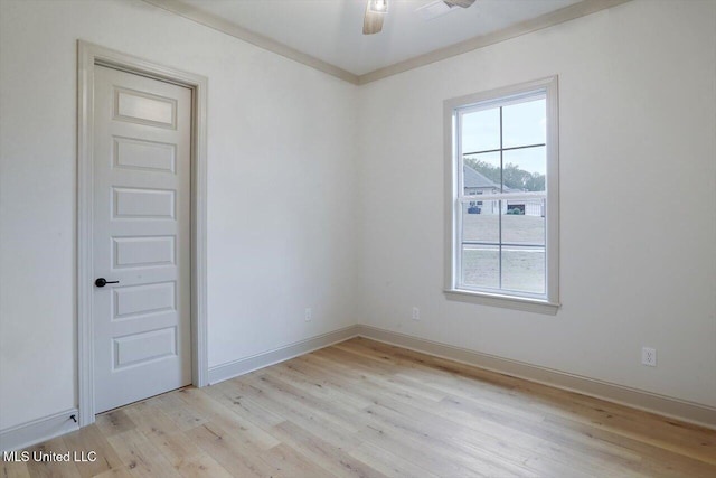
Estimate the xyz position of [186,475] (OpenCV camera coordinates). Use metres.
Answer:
(-0.89, 1.22, 2.02)

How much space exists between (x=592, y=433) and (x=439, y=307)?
1629mm

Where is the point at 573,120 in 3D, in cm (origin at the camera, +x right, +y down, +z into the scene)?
(163, -90, 297)

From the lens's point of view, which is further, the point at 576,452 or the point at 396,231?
the point at 396,231

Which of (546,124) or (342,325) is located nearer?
(546,124)

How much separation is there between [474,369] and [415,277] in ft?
3.36

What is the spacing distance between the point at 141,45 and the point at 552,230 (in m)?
3.30

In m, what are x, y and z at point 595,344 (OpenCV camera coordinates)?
(1.76, 0.78, 2.90)

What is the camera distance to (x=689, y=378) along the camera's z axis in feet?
8.38

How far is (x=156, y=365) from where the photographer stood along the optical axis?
2906mm

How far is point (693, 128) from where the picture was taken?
2.52m

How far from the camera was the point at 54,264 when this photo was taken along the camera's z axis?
237cm

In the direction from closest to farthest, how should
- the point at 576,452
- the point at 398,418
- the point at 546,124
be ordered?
the point at 576,452 → the point at 398,418 → the point at 546,124

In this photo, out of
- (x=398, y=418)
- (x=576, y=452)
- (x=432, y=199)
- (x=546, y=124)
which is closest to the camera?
(x=576, y=452)

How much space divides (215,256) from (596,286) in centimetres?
292

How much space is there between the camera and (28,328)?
7.48 feet

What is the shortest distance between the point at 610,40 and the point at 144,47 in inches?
129

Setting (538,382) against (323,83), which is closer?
(538,382)

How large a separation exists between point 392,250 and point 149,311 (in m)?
2.31

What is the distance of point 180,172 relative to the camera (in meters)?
3.00

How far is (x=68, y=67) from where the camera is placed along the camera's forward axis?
240cm

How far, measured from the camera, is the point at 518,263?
3.38 metres

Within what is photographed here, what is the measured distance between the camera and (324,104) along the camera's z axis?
4.04m
